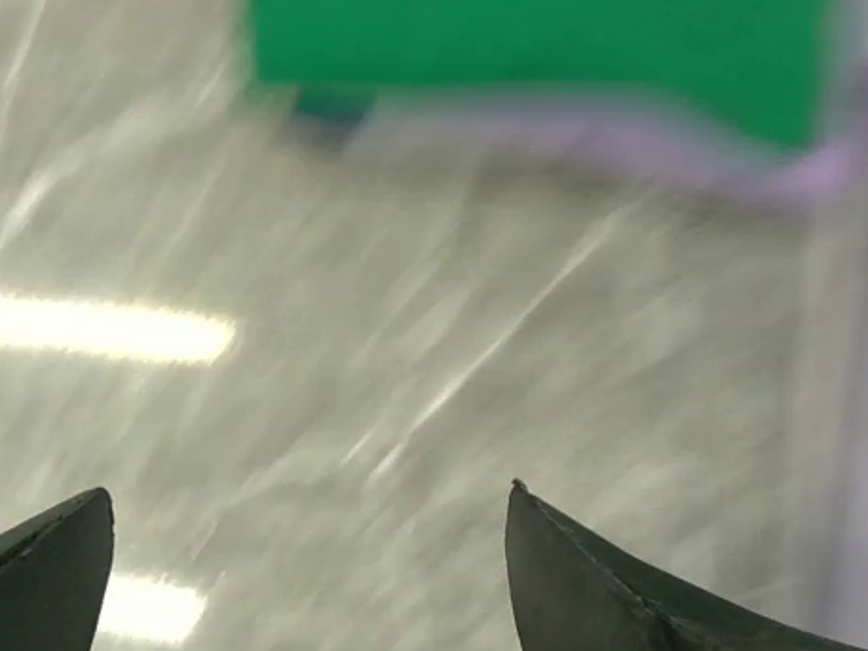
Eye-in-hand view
which way to nudge the arm for the green cloth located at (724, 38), left or right Answer: right
How far does the green cloth lie from the point of view of this shot? Answer: about 27.5 centimeters
